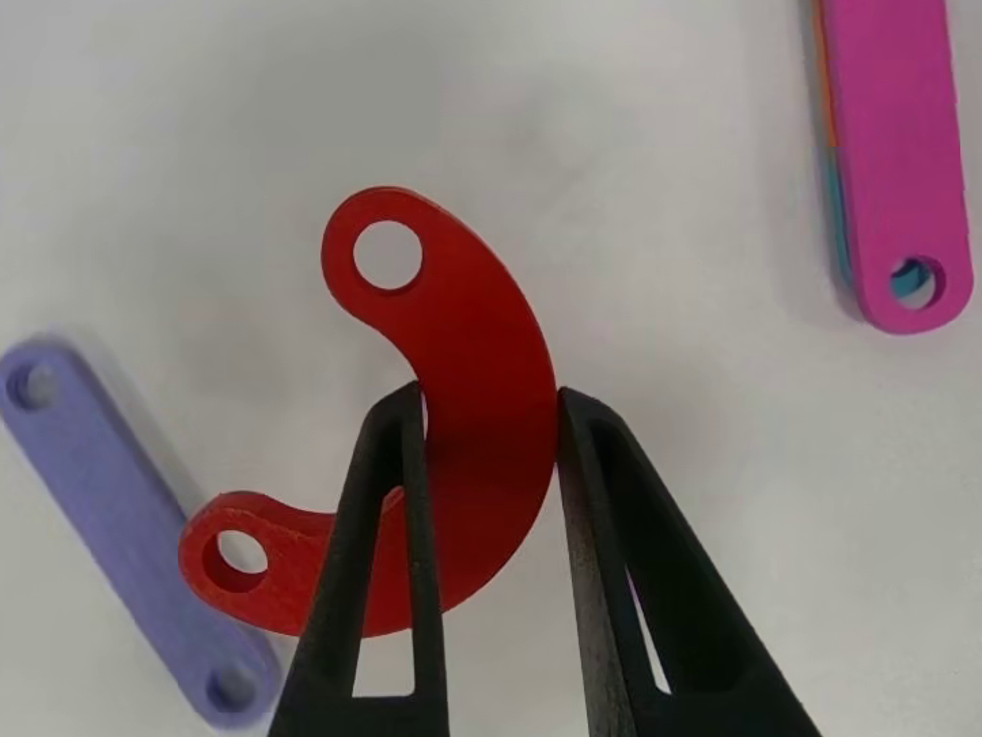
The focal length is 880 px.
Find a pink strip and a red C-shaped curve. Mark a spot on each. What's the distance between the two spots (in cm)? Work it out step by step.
Pink strip: pixel (918, 93), depth: about 15.6 cm
Red C-shaped curve: pixel (459, 324), depth: about 12.1 cm
Gap in the image plane: about 9.6 cm
Depth gap = 15.6 - 12.1 = 3.5 cm
Total distance = sqrt(gap in the image plane^2 + depth gap^2) = sqrt(9.6^2 + 3.5^2) = 10.2 cm
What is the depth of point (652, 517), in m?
0.103
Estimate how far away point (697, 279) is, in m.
0.169
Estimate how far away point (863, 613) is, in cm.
16.7
